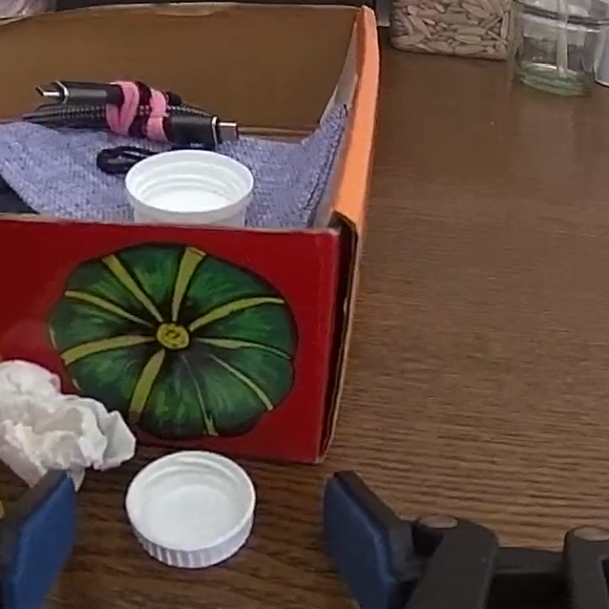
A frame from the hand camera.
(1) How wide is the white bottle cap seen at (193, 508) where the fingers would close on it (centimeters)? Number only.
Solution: 3.1
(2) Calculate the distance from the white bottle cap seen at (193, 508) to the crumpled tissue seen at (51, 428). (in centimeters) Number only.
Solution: 4.0
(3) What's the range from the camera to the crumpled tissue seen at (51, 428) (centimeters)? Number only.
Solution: 17.0
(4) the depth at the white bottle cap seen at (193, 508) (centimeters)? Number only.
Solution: 16.6
